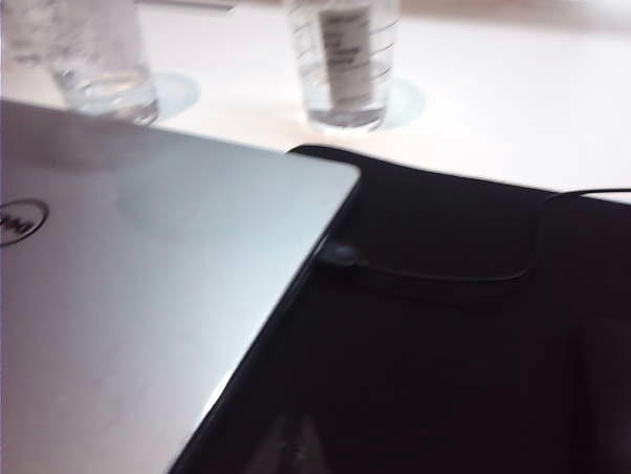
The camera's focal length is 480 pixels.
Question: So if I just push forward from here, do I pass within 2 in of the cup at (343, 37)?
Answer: yes

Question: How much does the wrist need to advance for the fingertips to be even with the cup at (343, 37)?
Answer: 0.266 m

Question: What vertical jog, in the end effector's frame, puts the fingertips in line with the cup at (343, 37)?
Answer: up by 0.038 m

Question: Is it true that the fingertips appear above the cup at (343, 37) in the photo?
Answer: no

